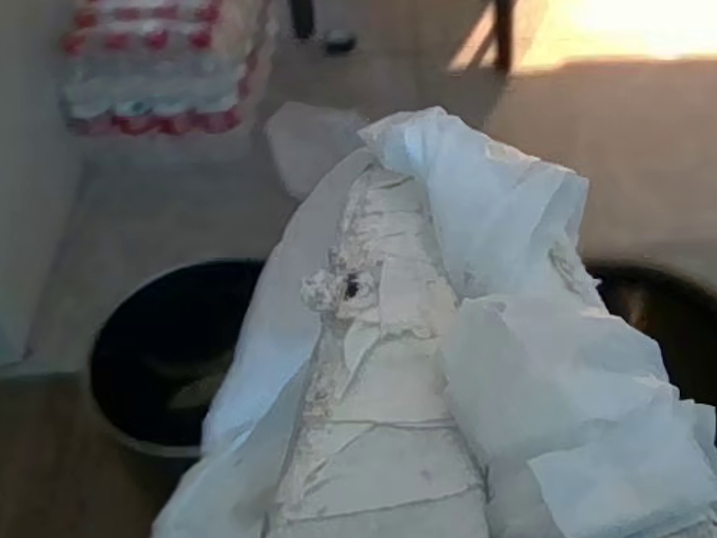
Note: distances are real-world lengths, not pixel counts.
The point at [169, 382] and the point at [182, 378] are 0.014 metres apart.
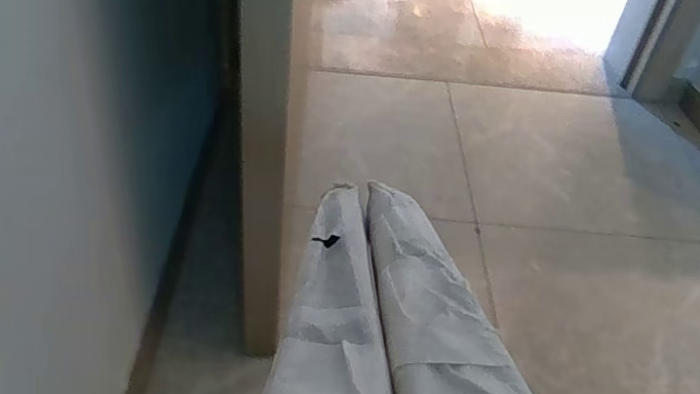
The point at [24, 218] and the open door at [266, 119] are 0.302 metres apart.
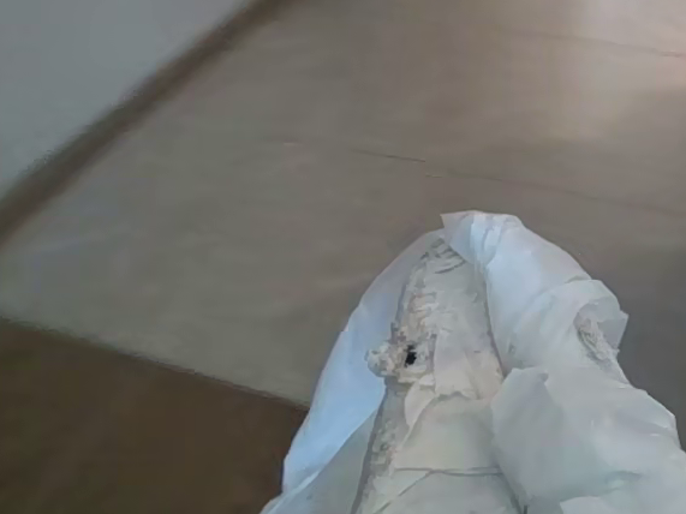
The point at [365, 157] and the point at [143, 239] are 0.451 metres apart.
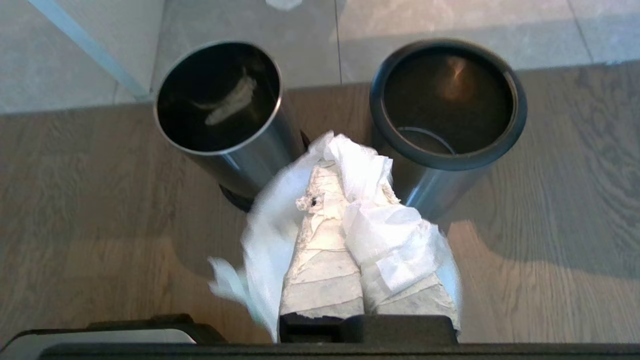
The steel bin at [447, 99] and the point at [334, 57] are 0.407 metres apart.
